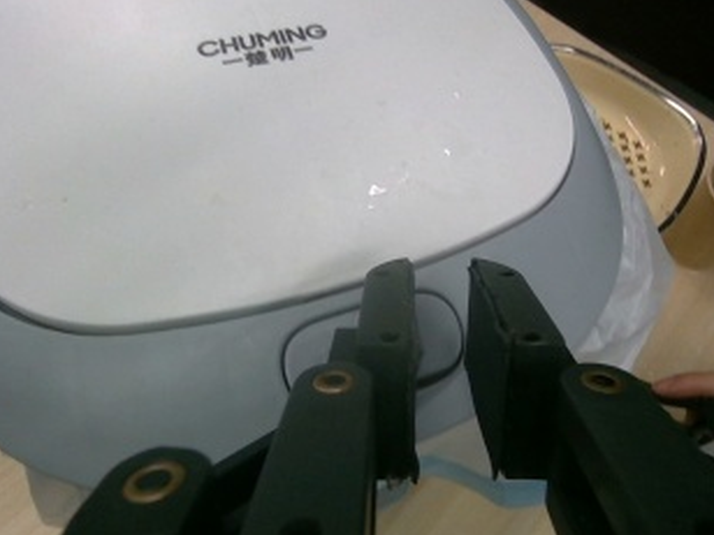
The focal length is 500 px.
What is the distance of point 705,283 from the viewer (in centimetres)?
41.1

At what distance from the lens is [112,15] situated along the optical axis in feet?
0.478

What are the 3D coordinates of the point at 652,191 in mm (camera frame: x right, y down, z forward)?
(196, -51, 319)

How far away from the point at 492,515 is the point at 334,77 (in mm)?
298

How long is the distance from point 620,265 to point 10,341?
0.151 metres

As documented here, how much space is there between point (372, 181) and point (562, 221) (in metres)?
0.054

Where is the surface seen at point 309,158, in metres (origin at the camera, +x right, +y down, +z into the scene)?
(-0.012, -0.029, 0.134)

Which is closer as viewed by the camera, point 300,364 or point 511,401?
point 511,401

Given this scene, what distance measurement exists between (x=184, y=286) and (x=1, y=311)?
0.123 ft

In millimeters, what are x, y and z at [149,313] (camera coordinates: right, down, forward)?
(-46, 10, 115)

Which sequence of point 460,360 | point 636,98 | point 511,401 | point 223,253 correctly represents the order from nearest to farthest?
1. point 511,401
2. point 460,360
3. point 223,253
4. point 636,98

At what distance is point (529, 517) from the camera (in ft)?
1.063

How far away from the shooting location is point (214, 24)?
149 millimetres

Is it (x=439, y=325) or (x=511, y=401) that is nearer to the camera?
(x=511, y=401)

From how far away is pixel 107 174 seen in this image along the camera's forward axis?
0.415 ft

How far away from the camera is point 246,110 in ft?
0.452

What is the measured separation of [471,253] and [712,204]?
0.326 metres

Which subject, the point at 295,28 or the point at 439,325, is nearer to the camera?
the point at 439,325

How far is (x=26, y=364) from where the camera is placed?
11.0 cm

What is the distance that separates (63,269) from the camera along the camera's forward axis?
117mm

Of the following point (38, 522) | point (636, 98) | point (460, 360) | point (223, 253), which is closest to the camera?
point (460, 360)

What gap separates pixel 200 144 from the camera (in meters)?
0.132

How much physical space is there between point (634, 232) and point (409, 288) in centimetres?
9.4
